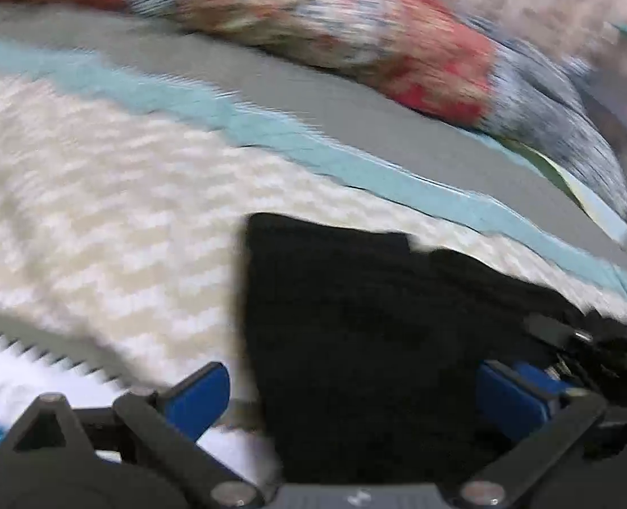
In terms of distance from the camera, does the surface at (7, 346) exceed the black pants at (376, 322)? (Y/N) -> N
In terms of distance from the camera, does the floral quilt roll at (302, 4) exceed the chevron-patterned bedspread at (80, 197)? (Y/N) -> Y
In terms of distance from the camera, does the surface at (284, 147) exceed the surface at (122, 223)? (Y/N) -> Y
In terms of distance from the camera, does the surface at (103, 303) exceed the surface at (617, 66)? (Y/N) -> N
